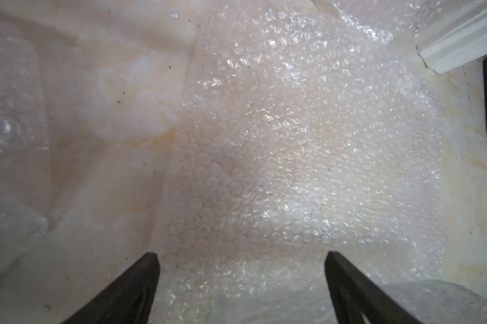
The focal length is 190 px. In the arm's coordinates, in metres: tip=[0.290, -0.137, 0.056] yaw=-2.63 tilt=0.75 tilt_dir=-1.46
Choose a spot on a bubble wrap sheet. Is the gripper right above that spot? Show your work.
Bubble wrap sheet: at (303, 171)
Where the gripper would land: (219, 243)
Offset right in the picture ≈ 0.076 m
Offset up in the picture ≈ 0.054 m
Picture right, in the arm's axes = (cos(yaw), sin(yaw)) = (cos(-2.63), sin(-2.63)) = (-0.872, -0.490)
Picture up, in the arm's axes = (-sin(yaw), cos(yaw)) = (0.490, -0.872)
Move = offset right × picture right + offset up × picture up = 0.076 × (-0.872, -0.490) + 0.054 × (0.490, -0.872) = (-0.040, -0.084) m
Goal = tip + move = (0.290, -0.137) + (-0.040, -0.084) = (0.250, -0.221) m
Length of the move = √((-0.040)² + (-0.084)²) = 0.093 m
Lined up (within 0.02 m)? 0.093 ≥ 0.02, so no
